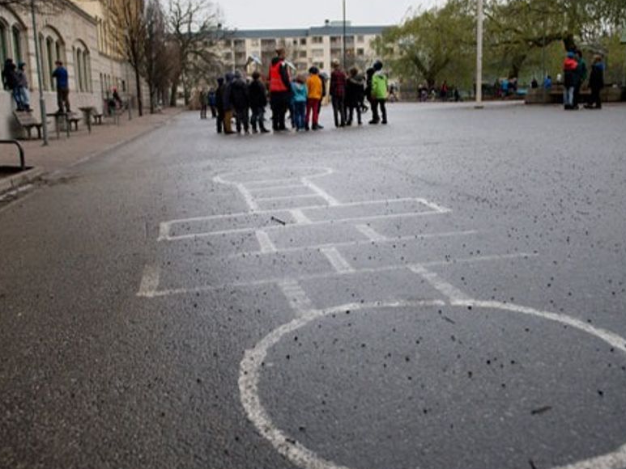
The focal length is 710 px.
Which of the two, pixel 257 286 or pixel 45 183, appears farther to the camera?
pixel 45 183

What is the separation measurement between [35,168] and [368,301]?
9.41 meters

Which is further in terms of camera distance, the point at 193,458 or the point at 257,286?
the point at 257,286

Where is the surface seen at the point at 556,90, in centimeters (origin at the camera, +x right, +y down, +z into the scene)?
(1260, -744, 3716)

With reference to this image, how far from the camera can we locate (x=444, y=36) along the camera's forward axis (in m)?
53.8

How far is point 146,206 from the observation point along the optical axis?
26.7 ft

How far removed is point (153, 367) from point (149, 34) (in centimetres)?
4250

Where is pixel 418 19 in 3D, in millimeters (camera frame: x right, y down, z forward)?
(9538, -19531, 64612)

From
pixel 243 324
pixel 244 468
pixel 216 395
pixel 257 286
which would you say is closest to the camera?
pixel 244 468

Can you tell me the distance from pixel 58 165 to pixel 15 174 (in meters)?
2.22

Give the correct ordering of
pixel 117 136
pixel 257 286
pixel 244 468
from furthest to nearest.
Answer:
1. pixel 117 136
2. pixel 257 286
3. pixel 244 468

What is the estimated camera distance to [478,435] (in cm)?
256

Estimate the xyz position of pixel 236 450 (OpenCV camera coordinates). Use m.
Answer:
(-0.27, 0.76, 2.51)

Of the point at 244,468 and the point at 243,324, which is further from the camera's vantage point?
the point at 243,324

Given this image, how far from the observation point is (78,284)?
4858mm

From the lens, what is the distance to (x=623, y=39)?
36690 mm

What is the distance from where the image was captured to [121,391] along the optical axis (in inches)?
120

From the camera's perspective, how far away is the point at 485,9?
44.8 meters

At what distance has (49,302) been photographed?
14.6ft

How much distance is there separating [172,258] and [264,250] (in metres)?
0.73

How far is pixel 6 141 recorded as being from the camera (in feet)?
35.2

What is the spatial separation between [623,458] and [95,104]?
38.6m

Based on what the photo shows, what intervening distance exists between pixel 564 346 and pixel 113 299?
267 cm
